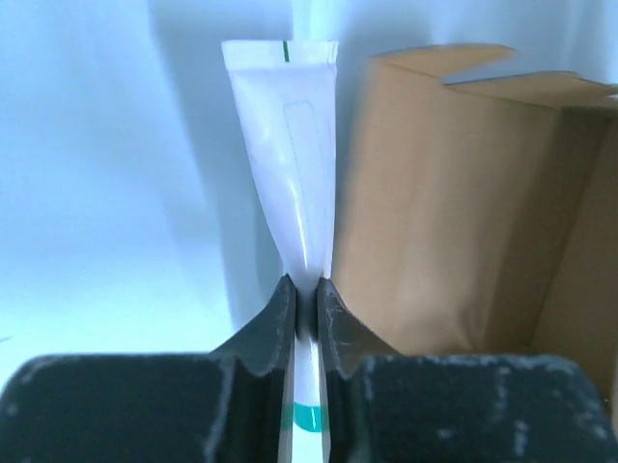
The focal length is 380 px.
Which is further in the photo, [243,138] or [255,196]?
[255,196]

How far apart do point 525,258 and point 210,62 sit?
227 mm

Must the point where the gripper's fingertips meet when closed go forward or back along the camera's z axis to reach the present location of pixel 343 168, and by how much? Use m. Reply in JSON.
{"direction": "forward", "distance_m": 0.028}

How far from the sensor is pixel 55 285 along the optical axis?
0.146 meters

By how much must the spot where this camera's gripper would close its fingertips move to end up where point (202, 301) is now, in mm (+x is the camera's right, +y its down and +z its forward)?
(-49, 13, 23)

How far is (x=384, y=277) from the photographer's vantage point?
209 mm

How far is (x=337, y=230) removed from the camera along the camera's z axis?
18.7cm

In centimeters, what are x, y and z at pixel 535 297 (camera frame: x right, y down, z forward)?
(16.1, 4.5, 26.9)

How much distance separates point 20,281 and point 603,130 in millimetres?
319

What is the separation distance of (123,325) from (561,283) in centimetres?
27.4

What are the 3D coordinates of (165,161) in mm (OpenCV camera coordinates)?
(-57, -29, 147)

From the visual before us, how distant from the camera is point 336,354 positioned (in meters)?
0.077

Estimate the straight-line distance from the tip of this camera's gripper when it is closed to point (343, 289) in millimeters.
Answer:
56

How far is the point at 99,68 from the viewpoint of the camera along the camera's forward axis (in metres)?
0.129

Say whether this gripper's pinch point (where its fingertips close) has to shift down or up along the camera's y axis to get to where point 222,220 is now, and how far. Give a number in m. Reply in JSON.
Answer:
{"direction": "up", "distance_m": 0.024}

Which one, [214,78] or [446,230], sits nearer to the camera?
[214,78]

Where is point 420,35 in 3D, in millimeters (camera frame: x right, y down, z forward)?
(49, -90, 169)

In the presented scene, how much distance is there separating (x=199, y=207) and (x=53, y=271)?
6.0 centimetres

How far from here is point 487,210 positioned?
8.77 inches

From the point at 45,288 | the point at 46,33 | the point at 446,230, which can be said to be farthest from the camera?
the point at 446,230

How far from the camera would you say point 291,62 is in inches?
5.45

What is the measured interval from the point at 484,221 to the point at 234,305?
0.153 metres

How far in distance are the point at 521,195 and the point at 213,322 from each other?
19.4 cm

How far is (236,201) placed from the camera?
0.163 m

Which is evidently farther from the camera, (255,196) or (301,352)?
(255,196)

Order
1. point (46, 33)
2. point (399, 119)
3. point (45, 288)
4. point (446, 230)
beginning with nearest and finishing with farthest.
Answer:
point (46, 33)
point (45, 288)
point (399, 119)
point (446, 230)

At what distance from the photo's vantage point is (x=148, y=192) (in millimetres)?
148
